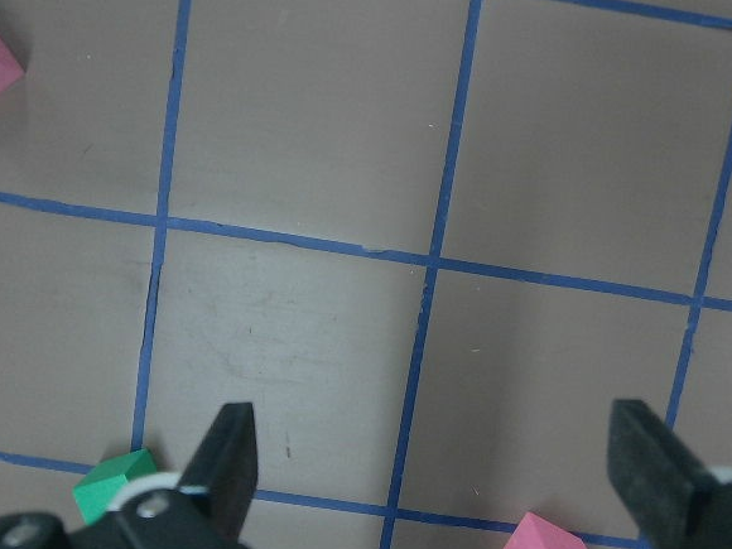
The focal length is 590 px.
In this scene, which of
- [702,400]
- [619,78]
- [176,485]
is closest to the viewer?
[176,485]

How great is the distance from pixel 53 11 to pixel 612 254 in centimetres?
51.1

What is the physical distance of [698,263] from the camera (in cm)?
50.7

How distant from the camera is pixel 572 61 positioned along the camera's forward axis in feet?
1.60

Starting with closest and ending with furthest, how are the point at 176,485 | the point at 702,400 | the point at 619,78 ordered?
the point at 176,485 → the point at 619,78 → the point at 702,400

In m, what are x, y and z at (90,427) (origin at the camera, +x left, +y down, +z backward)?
(0.247, 0.137, -0.539)

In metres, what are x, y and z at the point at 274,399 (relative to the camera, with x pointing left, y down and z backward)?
(0.082, 0.112, -0.532)

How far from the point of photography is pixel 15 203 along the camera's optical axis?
513 mm

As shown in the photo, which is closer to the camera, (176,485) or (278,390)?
(176,485)

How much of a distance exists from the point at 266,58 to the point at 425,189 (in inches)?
6.74

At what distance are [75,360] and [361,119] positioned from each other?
32.8 cm

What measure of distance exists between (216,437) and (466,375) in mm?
420

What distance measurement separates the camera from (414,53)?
48.9 cm

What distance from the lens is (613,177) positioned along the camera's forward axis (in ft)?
1.64

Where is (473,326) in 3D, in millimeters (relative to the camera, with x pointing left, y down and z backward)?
(-95, 46, -519)

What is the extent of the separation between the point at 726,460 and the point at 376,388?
0.33 metres

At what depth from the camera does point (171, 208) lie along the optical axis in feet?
1.68

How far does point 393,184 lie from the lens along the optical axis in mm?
504

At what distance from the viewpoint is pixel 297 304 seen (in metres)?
0.52

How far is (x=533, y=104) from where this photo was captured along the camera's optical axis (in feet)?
1.61

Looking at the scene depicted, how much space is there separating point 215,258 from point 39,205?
154 mm

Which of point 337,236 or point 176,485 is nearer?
point 176,485

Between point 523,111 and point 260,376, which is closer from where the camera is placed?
point 523,111
